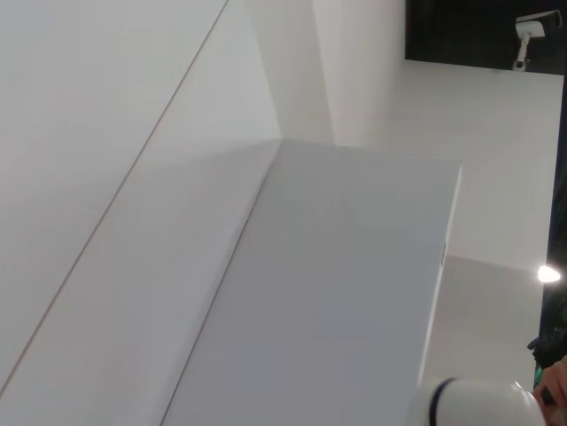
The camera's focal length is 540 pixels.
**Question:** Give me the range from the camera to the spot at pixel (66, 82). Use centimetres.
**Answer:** about 59.9 centimetres

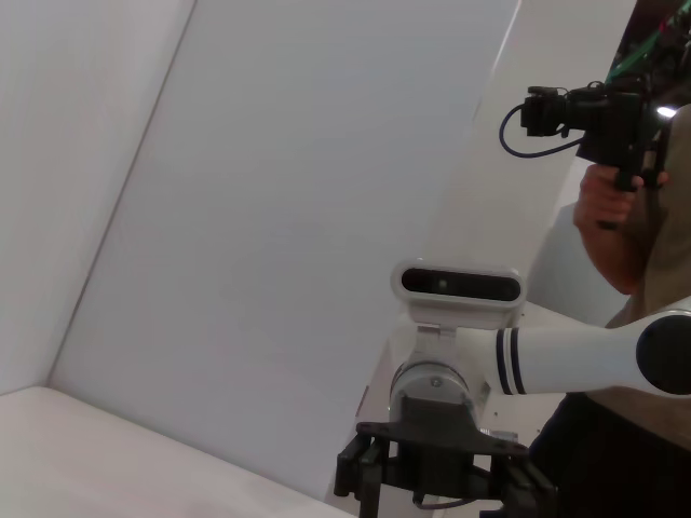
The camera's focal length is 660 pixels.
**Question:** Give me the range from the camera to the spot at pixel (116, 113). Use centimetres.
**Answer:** about 77.4 centimetres

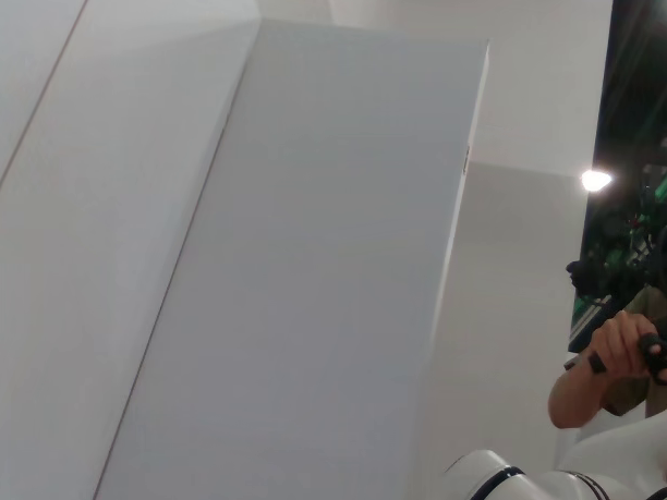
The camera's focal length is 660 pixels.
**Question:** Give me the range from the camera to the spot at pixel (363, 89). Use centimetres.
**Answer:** about 107.9 centimetres

